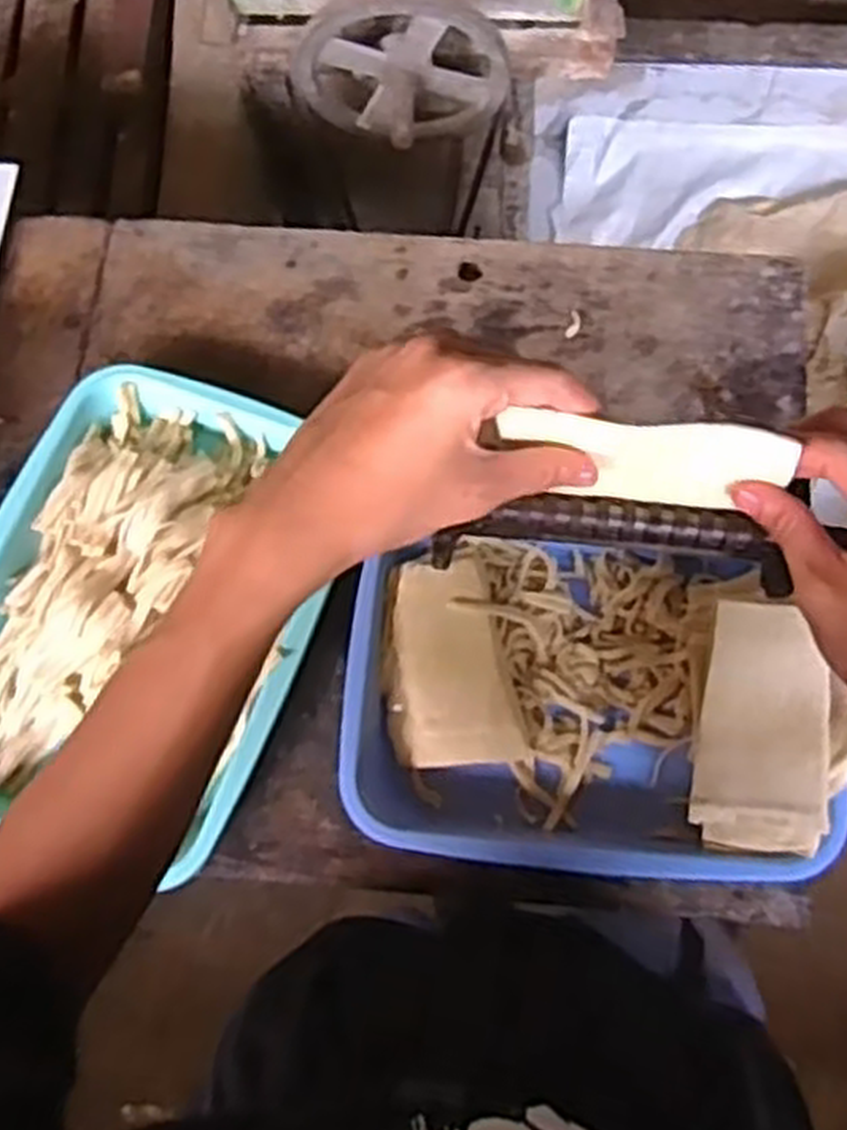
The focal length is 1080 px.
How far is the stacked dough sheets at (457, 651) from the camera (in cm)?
70.1
